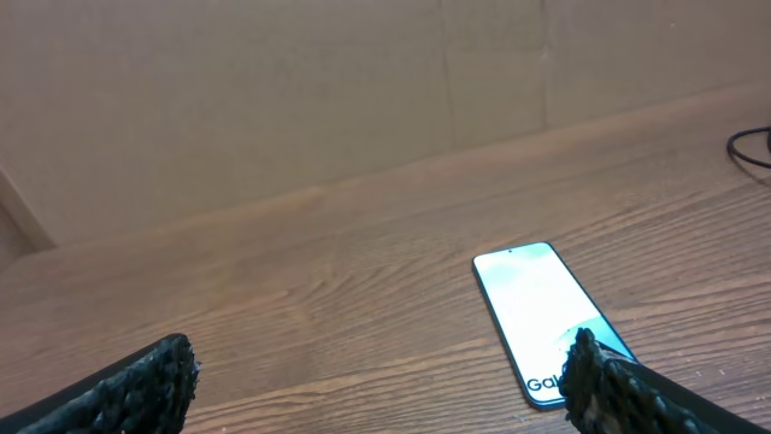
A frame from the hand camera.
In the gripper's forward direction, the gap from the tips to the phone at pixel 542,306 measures 17.5 cm.
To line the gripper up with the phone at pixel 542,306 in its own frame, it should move 12.3 cm right and 12.6 cm down.
